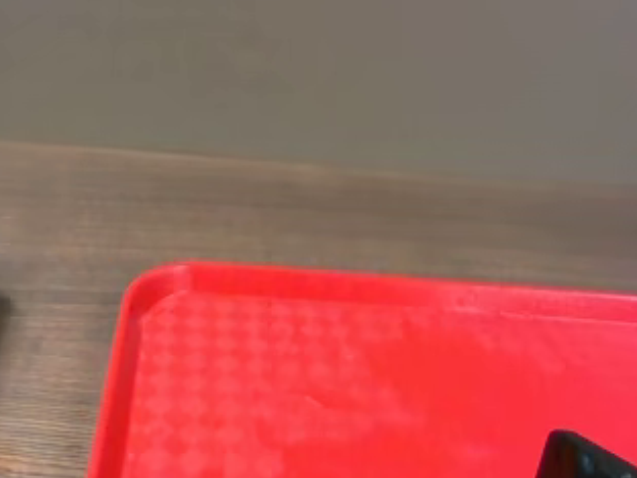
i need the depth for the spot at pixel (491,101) Around 62.8 cm.
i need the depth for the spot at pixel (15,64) Around 54.5 cm.
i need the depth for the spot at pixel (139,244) Around 45.9 cm.
